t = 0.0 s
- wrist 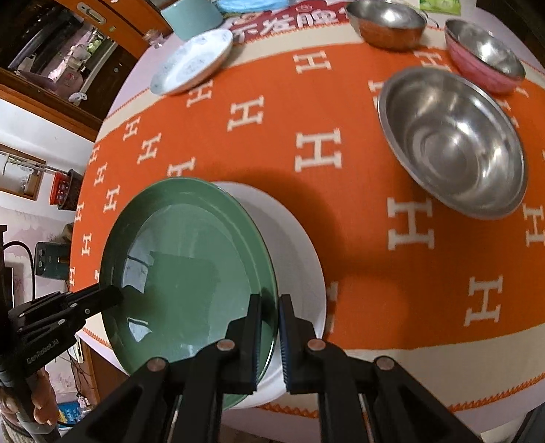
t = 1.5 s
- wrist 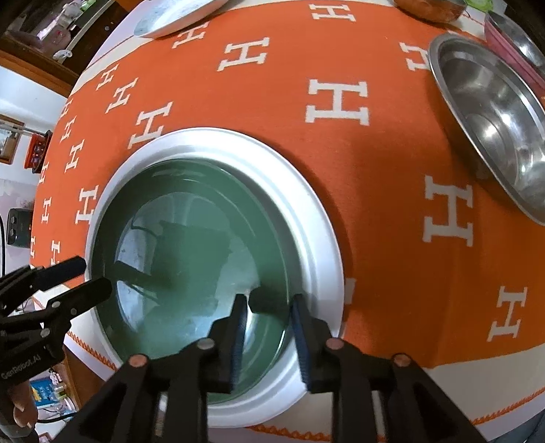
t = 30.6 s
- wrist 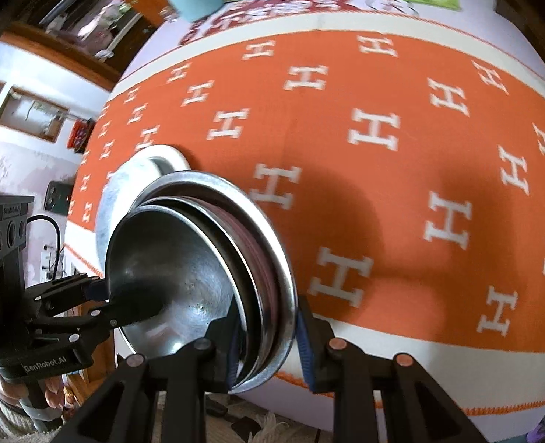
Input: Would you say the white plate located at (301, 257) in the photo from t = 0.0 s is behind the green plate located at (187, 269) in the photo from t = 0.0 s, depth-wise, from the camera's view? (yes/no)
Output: yes
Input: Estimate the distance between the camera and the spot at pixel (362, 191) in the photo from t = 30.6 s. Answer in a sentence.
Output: I'd estimate 189 millimetres.
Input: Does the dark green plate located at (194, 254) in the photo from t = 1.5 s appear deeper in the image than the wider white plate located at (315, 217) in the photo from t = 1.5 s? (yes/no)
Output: yes
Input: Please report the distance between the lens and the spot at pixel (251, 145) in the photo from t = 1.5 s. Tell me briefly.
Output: Around 132 millimetres.
